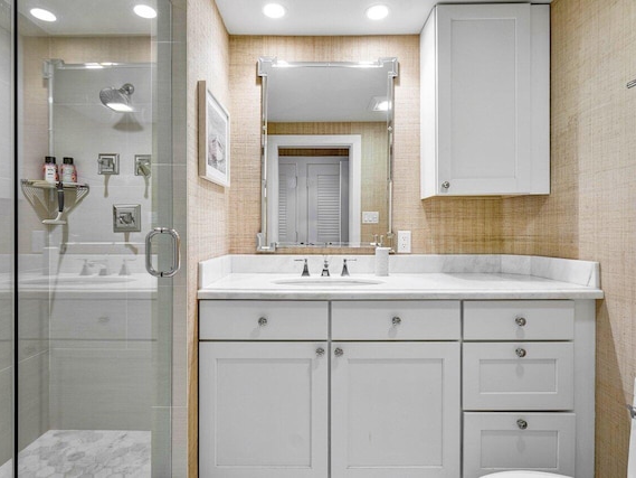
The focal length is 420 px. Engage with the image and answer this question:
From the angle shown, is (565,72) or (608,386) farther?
(565,72)

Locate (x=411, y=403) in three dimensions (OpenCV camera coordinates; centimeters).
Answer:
(37, 64, 165)

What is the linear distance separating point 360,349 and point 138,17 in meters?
1.37

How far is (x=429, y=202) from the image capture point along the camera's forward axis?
2.29m

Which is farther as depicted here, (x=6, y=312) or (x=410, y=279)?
(x=410, y=279)

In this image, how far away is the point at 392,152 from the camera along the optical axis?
7.45 ft

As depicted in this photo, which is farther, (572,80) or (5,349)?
(572,80)

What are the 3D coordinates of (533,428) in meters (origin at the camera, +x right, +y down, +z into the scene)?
(0.85, 0.74, 1.63)

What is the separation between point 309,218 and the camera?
2.27 metres

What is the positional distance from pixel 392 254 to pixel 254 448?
1.17 meters

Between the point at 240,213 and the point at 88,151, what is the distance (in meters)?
1.22

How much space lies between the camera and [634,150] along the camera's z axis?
146 cm

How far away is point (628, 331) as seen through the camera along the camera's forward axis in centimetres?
149

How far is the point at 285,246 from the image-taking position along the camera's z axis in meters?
2.30

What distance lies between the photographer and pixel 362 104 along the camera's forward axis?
2256mm

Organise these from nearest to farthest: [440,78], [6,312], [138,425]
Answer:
[6,312], [138,425], [440,78]

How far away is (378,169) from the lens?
88.9 inches

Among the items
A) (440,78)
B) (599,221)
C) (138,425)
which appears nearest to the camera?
(138,425)

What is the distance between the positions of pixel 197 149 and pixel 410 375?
48.6 inches

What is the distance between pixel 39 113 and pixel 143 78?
515mm

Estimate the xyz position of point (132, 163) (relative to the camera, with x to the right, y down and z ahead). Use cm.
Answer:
(-57, -23, 132)

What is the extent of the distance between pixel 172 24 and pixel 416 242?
152cm

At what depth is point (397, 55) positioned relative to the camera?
89.6 inches
